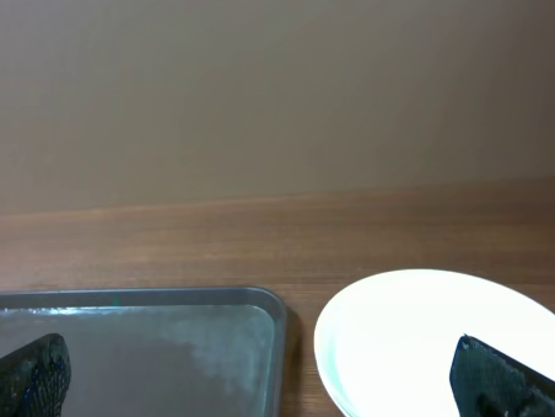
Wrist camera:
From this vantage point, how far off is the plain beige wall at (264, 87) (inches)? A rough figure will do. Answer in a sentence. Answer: The camera is separated from the plain beige wall at (264, 87) by 22 inches.
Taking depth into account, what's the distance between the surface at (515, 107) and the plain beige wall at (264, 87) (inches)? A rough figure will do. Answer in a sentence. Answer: The estimated distance from the plain beige wall at (264, 87) to the surface at (515, 107) is 13 inches.
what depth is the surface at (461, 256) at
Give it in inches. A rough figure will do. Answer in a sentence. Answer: The distance from the camera to the surface at (461, 256) is 17 inches.
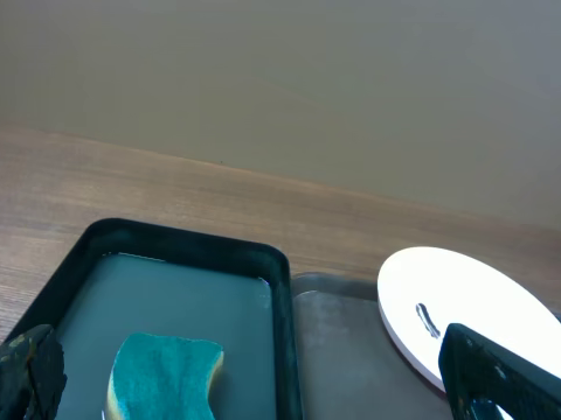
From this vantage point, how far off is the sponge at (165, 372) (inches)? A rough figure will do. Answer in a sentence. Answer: The camera is separated from the sponge at (165, 372) by 9 inches.
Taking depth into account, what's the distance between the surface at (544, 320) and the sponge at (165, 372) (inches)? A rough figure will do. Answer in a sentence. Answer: The estimated distance from the sponge at (165, 372) to the surface at (544, 320) is 14 inches.
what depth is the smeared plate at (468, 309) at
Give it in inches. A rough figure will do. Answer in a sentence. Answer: The distance from the camera to the smeared plate at (468, 309) is 16 inches.
